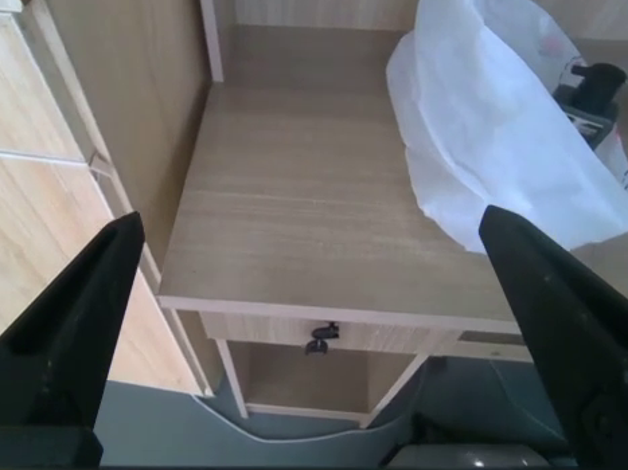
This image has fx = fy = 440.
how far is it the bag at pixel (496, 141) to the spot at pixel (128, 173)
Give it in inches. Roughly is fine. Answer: 13in or so.
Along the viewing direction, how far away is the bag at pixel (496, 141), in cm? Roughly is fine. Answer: The camera is 42cm from the bag at pixel (496, 141).
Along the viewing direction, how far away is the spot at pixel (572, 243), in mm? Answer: It's 440mm away.
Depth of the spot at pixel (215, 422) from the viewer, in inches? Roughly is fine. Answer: 38in, roughly.
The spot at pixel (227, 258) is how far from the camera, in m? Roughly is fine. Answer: Roughly 0.43m from the viewpoint.
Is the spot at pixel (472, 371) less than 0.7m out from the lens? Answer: no
